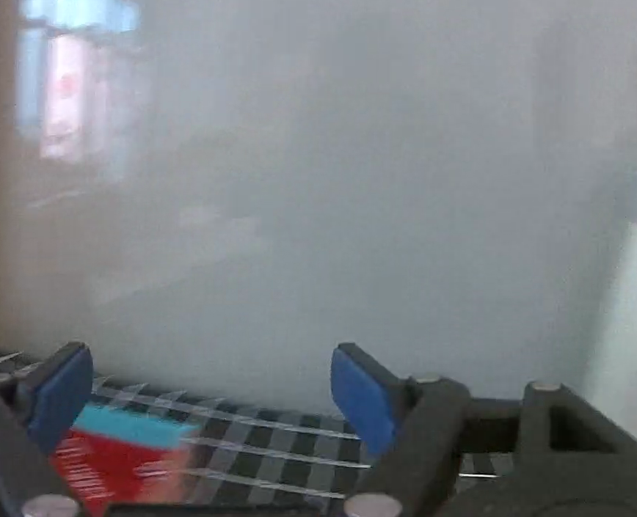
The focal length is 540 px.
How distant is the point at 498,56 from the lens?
45.4 cm

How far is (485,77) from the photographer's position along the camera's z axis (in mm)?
458

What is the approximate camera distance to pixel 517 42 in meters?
0.450

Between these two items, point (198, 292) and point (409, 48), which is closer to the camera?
point (409, 48)

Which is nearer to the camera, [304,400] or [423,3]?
[423,3]

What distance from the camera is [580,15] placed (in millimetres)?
438

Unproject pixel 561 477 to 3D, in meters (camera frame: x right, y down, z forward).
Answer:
(0.034, 0.029, 0.065)

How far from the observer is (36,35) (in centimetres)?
50.2

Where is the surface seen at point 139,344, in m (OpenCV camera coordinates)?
(-0.178, 0.089, 0.528)

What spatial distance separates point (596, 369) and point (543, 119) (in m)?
0.221

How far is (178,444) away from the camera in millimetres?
309

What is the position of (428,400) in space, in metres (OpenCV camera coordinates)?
(0.019, 0.024, 0.090)

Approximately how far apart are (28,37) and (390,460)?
0.603 meters

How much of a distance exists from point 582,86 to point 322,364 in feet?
1.163

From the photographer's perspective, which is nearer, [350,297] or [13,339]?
[350,297]

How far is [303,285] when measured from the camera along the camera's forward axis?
0.500 m

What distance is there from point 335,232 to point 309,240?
2.4 centimetres

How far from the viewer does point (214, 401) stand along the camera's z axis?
0.491 m

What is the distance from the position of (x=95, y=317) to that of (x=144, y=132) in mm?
199

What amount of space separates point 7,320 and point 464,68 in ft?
1.799

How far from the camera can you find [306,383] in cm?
51.0
